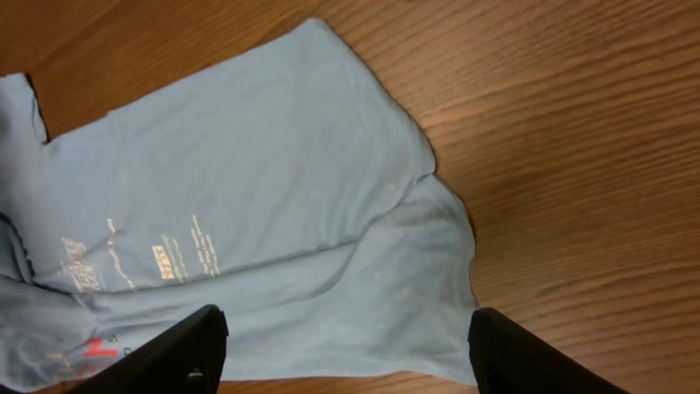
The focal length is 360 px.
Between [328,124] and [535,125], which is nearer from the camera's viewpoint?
[535,125]

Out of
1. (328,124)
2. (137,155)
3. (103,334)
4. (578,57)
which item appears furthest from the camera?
(103,334)

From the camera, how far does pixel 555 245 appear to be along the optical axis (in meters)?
0.276

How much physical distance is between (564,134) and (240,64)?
0.914 feet

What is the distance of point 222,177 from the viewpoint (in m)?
0.356

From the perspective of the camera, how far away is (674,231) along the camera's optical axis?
251 mm

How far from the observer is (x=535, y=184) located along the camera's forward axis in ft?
0.894

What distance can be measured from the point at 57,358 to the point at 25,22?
1.390 ft

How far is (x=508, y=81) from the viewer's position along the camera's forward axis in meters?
0.264

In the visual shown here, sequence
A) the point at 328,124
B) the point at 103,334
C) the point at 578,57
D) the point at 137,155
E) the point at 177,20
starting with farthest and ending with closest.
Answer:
1. the point at 103,334
2. the point at 137,155
3. the point at 177,20
4. the point at 328,124
5. the point at 578,57

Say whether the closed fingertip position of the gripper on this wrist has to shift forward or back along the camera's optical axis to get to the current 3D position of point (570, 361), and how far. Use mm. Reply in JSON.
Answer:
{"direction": "back", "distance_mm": 31}

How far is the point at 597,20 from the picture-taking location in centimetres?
24.1

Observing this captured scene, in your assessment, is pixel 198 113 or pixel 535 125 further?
pixel 198 113

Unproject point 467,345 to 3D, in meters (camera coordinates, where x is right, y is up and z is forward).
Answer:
(0.104, -0.129, 0.305)

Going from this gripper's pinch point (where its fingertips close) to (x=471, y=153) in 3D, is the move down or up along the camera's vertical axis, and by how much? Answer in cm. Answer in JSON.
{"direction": "up", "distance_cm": 6.8}

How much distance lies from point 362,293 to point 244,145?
7.12 inches

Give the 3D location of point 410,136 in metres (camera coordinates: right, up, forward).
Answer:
(0.053, 0.049, 0.292)

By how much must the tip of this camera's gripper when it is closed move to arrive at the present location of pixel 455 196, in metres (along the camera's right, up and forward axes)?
(0.090, 0.034, 0.197)

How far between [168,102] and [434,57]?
0.860 ft

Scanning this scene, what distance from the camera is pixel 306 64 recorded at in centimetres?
30.8

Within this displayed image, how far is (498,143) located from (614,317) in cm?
16.3

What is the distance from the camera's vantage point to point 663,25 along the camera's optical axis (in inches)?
9.12

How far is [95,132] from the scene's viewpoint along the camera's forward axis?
1.292 ft

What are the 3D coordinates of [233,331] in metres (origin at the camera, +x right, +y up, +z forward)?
(-0.124, -0.148, 0.387)

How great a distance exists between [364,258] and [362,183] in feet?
0.229

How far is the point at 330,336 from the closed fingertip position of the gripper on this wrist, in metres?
0.278

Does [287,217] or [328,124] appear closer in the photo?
[328,124]
